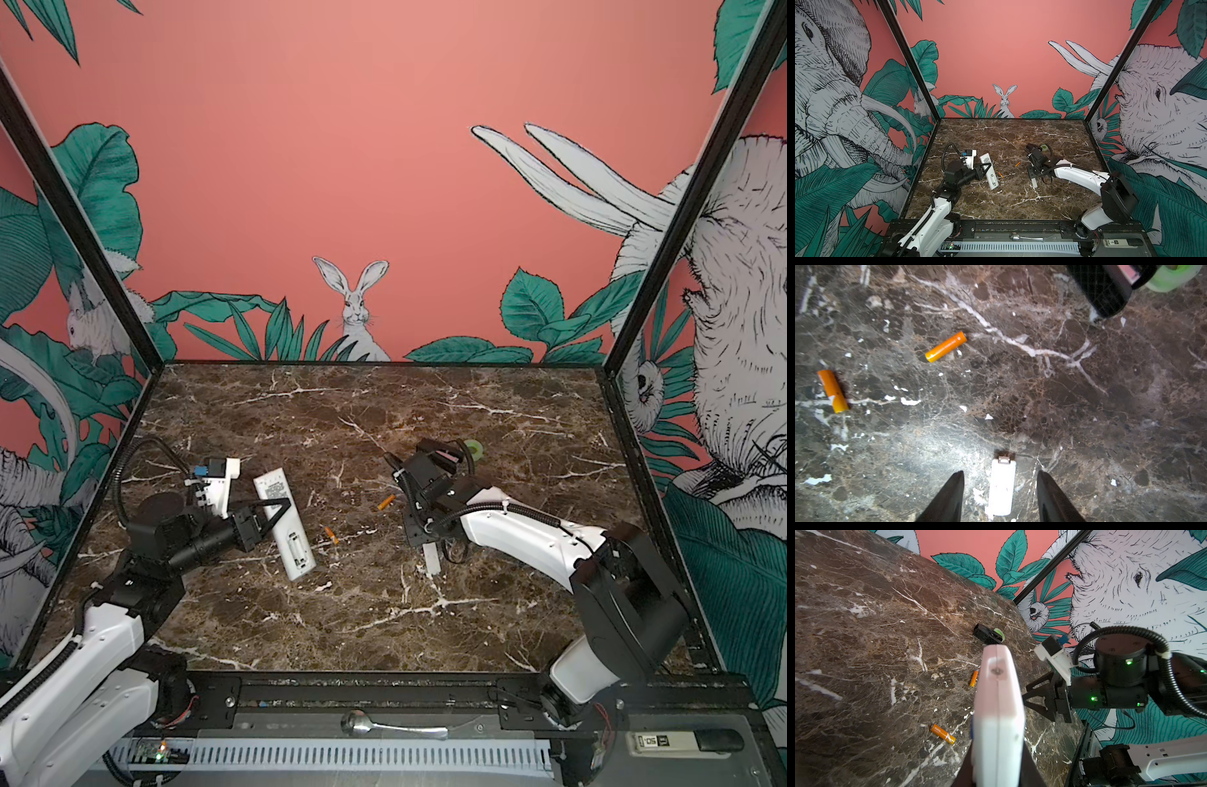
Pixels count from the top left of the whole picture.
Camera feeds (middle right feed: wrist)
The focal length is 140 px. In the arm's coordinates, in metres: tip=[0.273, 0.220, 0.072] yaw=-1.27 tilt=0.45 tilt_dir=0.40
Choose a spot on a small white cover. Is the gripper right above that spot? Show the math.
Small white cover: at (1001, 487)
Where the gripper would land: (1000, 446)
Offset right in the image ≈ 0.001 m
Offset up in the image ≈ -0.038 m
Image right, in the arm's axes = (cos(yaw), sin(yaw)) = (cos(-1.27), sin(-1.27)) = (0.296, -0.955)
Image up, in the arm's axes = (-sin(yaw), cos(yaw)) = (0.955, 0.296)
Move = offset right · image right + offset up · image up = 0.001 · (0.296, -0.955) + (-0.038) · (0.955, 0.296) = (-0.036, -0.012) m
Goal = tip + move = (0.273, 0.220) + (-0.036, -0.012) = (0.237, 0.208) m
Length of the move = √((-0.036)² + (-0.012)²) = 0.038 m
Lined up (within 0.02 m)? 0.038 ≥ 0.02, so no
